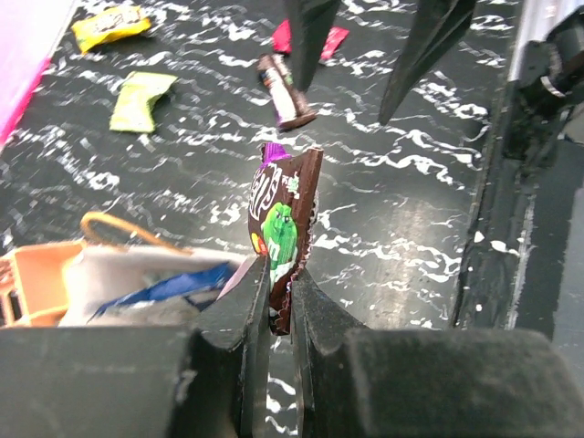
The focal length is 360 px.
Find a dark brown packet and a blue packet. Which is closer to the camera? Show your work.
Dark brown packet: pixel (270, 64), depth ≈ 52.5 cm
Blue packet: pixel (192, 285), depth ≈ 32.3 cm
Comparison: 32.3 < 52.5
Answer: blue packet
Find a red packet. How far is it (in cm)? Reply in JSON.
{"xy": [280, 38], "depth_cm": 56.3}
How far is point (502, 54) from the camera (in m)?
0.55
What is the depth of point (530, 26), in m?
0.56
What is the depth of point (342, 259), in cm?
48.8
